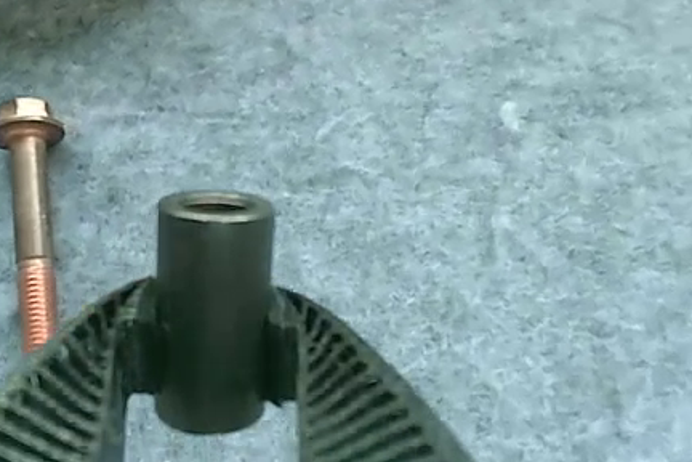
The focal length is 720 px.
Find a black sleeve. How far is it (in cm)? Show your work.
Pixel: (212, 300)
Edge pixels: (160, 311), (268, 314)
Apparent size = √((268 − 160)² + (314 − 311)²) = 108 px
Physical size ≈ 1.7 cm
Distance from the camera = focal length × physical size / apparent size = 720 × 1.7 / 108 = 11.3 cm
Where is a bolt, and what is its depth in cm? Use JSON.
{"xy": [28, 218], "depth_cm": 19.0}
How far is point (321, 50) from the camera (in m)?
0.210
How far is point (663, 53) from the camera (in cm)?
19.6
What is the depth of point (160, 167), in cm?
20.1
